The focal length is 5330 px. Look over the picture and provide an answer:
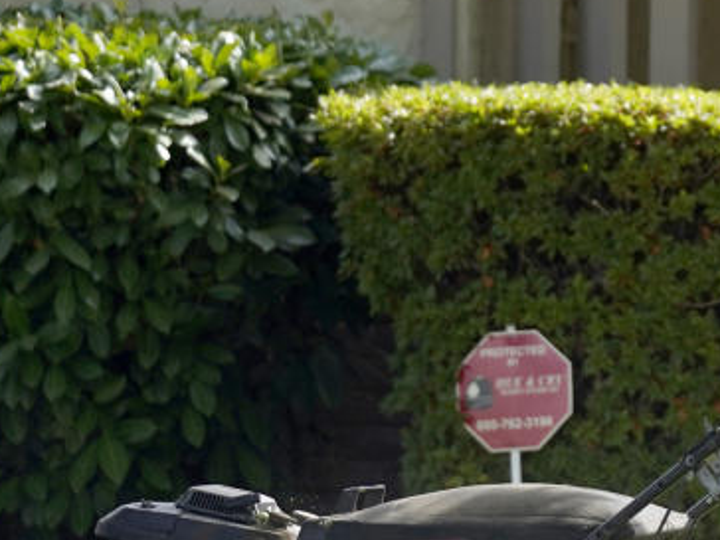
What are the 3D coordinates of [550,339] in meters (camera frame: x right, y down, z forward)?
(0.58, 0.21, 16.31)

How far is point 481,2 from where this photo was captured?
2014 cm

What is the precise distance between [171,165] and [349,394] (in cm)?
225

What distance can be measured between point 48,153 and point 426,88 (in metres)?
1.30

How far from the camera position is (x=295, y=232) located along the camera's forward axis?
1700cm

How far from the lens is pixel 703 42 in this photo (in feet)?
74.9

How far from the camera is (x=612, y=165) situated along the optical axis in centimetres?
1613

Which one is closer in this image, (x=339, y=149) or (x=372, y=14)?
(x=339, y=149)

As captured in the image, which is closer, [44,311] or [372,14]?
[44,311]

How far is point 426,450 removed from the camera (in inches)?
654

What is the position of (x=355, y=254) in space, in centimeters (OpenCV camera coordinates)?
(-2, -5, 1667)

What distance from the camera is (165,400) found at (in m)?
16.8

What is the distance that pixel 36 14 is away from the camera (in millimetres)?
19177

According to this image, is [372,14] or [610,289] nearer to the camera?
[610,289]

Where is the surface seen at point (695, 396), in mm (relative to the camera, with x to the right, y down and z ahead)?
(1017, 384, 16183)

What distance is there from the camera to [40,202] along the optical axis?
1647 centimetres

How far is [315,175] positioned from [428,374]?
1099 mm

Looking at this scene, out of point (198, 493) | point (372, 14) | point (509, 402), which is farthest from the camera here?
point (372, 14)

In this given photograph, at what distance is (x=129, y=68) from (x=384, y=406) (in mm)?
1347

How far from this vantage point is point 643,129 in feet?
52.5

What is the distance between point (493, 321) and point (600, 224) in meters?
0.48

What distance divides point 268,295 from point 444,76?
2896 millimetres

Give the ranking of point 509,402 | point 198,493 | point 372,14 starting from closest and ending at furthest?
1. point 198,493
2. point 509,402
3. point 372,14
